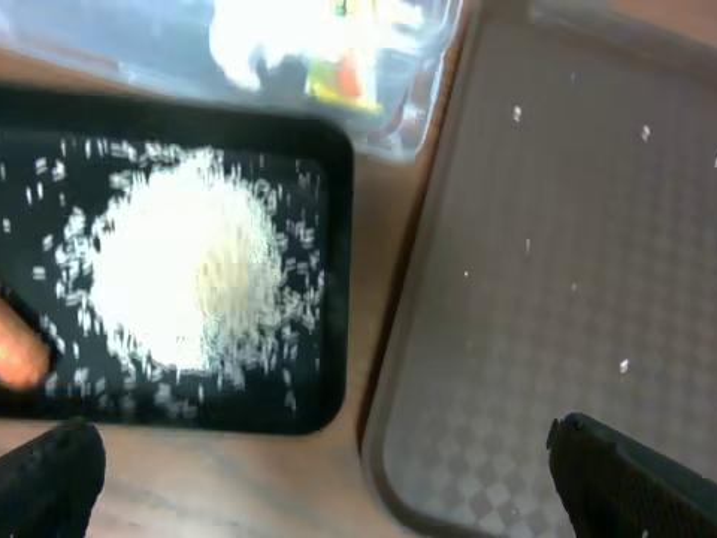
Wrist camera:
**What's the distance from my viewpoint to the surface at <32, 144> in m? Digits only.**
0.294

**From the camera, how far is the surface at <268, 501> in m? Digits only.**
0.264

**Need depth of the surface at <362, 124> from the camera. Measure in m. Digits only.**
0.329

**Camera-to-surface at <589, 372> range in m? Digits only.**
0.320

